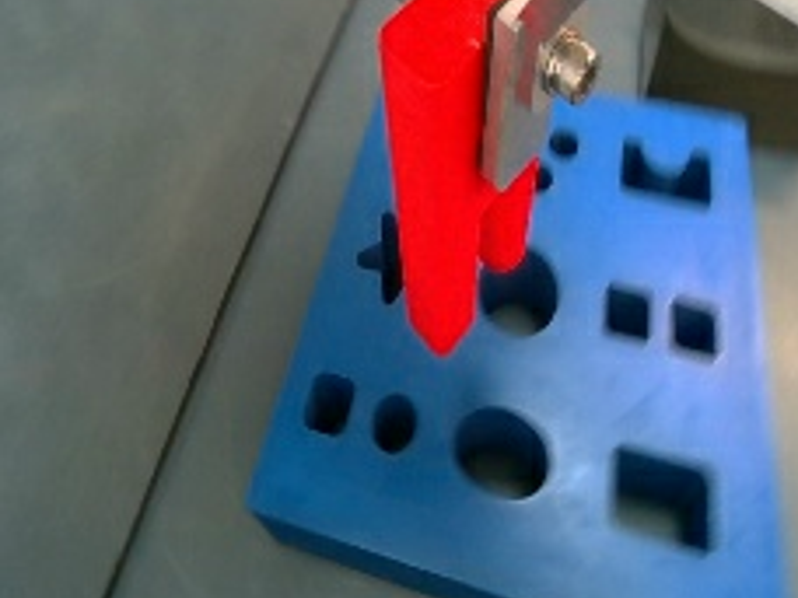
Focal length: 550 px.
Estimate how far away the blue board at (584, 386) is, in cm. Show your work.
True span ≈ 23.0 cm
Edges: (285, 386), (764, 386)
Span in the image = 764 - 285 = 479 px
Depth = focal length × true span / span in the image = 550 × 23.0 / 479 = 26.4 cm
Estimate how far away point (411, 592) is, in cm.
26.9
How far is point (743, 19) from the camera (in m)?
0.419
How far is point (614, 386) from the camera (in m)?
0.260
